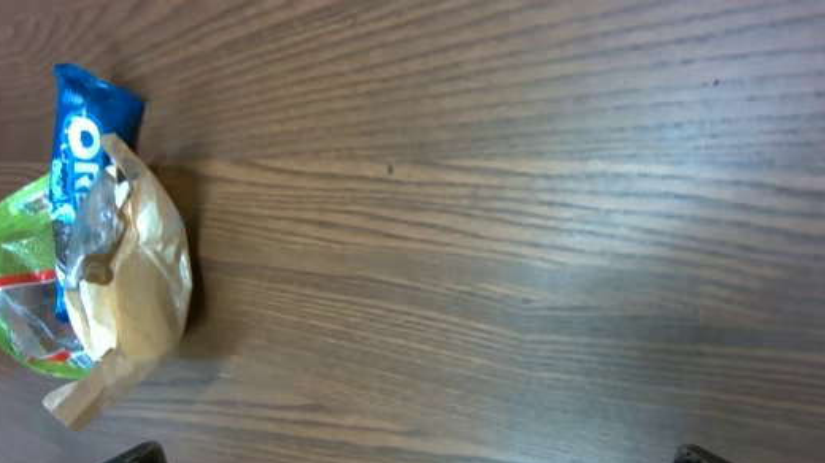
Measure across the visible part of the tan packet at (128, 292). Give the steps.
Real size ≈ 15.6 cm
Edges: (101, 410), (156, 177)
Size in the image = sqrt((156 - 101)^2 + (410 - 177)^2) = 239 px
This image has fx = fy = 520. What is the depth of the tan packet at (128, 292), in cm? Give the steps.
Depth = focal length * real size / size in the image = 520 * 15.6 / 239 = 33.9 cm
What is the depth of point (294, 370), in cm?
36.2
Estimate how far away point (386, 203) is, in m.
0.312
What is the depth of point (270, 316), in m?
0.366
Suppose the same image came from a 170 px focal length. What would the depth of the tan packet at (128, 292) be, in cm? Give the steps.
Depth = focal length * real size / size in the image = 170 * 15.6 / 239 = 11.1 cm
